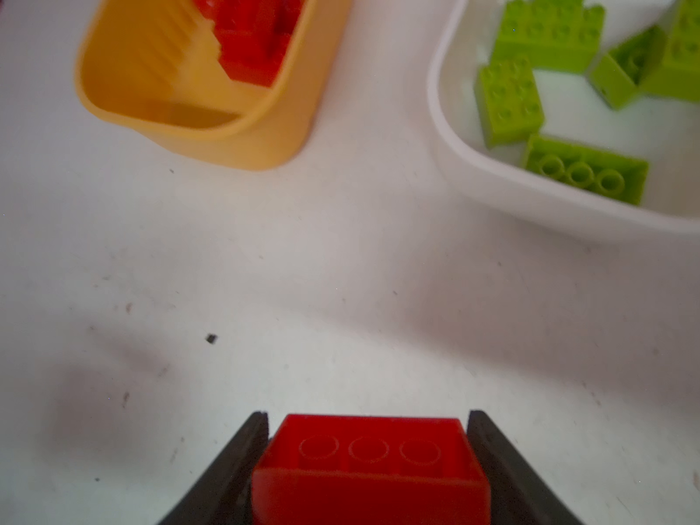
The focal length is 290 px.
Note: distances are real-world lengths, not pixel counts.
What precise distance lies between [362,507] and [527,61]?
239mm

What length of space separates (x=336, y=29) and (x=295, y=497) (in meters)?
0.269

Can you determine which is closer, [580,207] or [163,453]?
[580,207]

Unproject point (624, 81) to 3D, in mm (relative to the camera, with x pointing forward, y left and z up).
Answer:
(171, -166, 102)

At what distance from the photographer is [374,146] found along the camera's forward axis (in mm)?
224

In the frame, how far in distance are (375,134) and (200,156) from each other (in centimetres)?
13.1

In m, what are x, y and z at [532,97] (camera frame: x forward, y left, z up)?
(0.183, -0.117, 0.098)

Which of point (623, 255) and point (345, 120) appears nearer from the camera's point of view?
point (623, 255)

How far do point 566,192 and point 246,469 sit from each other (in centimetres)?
15.3

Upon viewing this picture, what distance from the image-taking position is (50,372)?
0.247 meters

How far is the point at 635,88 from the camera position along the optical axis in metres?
0.166

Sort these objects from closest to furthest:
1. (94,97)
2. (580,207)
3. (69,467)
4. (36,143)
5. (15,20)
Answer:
1. (580,207)
2. (94,97)
3. (69,467)
4. (36,143)
5. (15,20)

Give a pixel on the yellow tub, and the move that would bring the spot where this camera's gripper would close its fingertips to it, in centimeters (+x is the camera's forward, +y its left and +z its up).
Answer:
(253, 136), offset (9.1, 6.2, 12.4)

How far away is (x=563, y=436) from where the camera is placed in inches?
6.50

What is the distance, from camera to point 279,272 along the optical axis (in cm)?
22.1

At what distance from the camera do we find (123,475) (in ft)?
0.711

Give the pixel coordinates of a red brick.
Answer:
(367, 458)

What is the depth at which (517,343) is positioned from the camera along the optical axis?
0.586ft

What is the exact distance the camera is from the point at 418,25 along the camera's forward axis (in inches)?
9.19
